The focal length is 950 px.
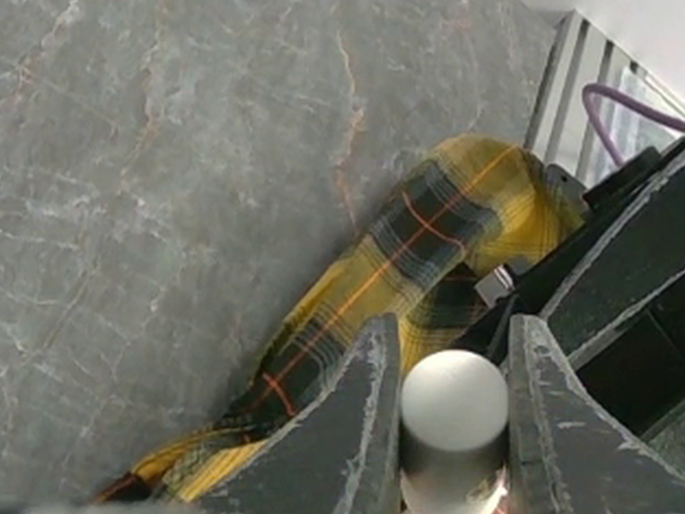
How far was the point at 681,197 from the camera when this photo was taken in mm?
199

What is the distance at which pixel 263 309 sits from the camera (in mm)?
488

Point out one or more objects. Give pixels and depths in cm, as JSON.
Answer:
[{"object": "white cap", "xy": [451, 410], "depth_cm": 11.8}]

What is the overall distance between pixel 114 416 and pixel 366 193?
0.691 feet

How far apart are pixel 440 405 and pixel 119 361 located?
0.336 metres

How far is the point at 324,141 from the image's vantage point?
0.568 meters

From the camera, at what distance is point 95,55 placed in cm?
50.7

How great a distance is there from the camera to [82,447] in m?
0.409

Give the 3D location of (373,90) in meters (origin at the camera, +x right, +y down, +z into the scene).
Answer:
(0.021, -0.108, 0.614)

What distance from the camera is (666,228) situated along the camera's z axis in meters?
0.201

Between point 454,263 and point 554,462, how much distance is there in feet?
1.346

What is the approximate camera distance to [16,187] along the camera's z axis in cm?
44.7

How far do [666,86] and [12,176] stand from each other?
1.952 ft

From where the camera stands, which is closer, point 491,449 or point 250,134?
point 491,449

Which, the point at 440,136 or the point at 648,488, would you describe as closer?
the point at 648,488

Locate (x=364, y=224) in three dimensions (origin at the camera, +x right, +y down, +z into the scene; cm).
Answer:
(1.4, -1.9, 55.1)

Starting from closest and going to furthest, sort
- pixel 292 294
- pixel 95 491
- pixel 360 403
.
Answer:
pixel 360 403, pixel 95 491, pixel 292 294

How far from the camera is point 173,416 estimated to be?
43.6cm
